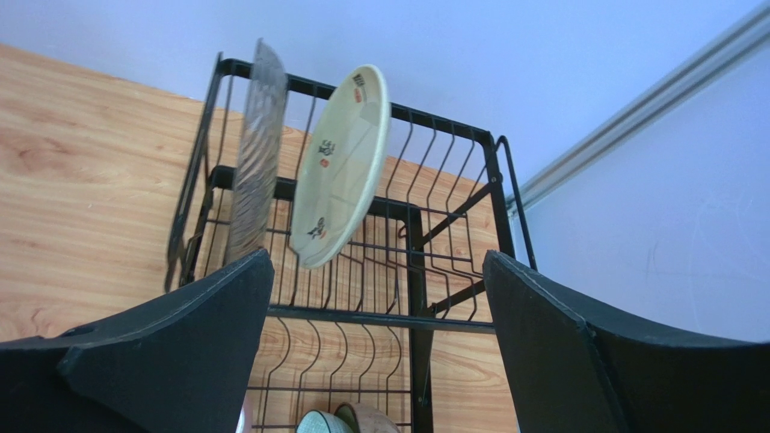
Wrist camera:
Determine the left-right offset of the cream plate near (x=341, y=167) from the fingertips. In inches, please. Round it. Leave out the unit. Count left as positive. 1
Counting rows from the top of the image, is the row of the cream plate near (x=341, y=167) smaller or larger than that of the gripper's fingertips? smaller
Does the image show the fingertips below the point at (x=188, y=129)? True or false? true
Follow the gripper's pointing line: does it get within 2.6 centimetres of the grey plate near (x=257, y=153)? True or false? false
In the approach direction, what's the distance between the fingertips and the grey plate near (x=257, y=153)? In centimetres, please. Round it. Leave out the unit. 7
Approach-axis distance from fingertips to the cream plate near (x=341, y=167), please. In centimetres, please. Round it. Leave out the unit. 13
